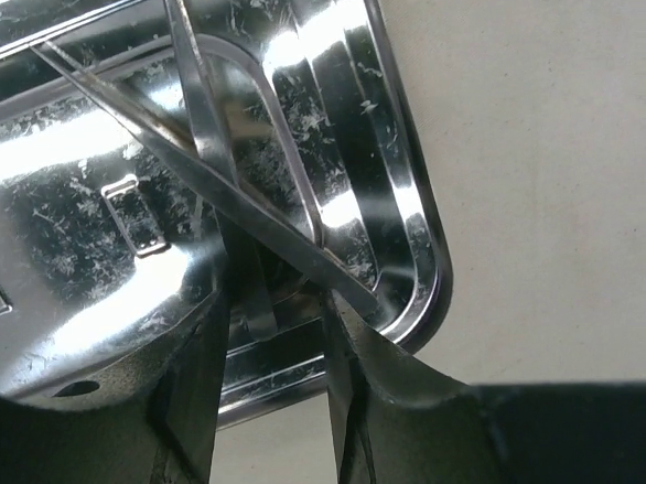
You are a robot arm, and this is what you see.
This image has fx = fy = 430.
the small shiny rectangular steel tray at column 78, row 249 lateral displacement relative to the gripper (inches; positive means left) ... 2.6
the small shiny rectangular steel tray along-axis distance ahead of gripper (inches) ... 0.3
